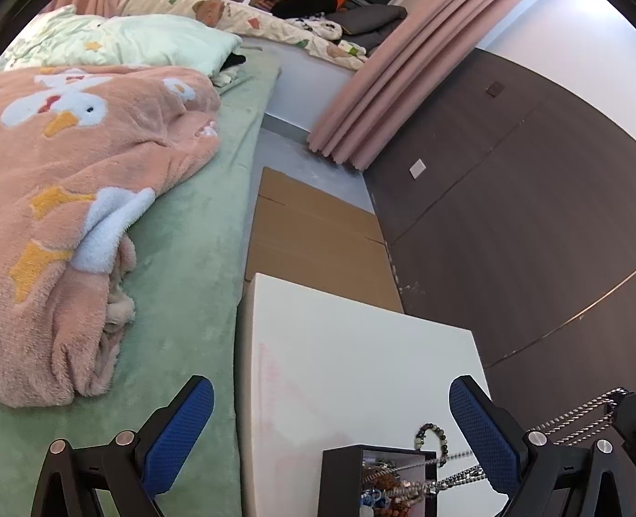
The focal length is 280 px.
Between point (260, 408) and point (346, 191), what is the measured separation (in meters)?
1.450

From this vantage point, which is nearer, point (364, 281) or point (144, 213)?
point (144, 213)

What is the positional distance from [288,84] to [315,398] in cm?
158.7

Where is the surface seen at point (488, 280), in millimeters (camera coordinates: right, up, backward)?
(578, -60, -832)

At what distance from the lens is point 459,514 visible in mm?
221

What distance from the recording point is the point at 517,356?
65.0cm

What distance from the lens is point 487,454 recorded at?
0.062m

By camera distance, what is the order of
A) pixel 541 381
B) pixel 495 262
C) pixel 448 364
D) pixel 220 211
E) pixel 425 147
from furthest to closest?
pixel 425 147, pixel 495 262, pixel 541 381, pixel 448 364, pixel 220 211

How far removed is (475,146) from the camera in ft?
3.364

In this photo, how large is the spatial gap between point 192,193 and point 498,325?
2.909 ft

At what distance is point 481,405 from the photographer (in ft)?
0.245

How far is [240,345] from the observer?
27.3cm

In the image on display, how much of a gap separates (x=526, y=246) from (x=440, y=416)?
70.0 cm

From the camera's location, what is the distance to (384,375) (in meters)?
0.321

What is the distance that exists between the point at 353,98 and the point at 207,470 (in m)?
1.539

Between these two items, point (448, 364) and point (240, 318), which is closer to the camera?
point (240, 318)

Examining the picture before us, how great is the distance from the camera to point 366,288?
1.117 m

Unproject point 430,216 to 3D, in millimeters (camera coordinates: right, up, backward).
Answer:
(492, 195, -1176)

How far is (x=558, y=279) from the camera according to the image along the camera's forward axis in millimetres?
602

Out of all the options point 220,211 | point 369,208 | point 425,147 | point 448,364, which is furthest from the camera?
point 369,208

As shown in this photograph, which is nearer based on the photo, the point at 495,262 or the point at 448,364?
the point at 448,364

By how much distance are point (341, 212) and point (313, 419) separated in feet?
3.987

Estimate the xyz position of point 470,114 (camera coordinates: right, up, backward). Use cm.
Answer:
(71.1, 71.8, -109.0)
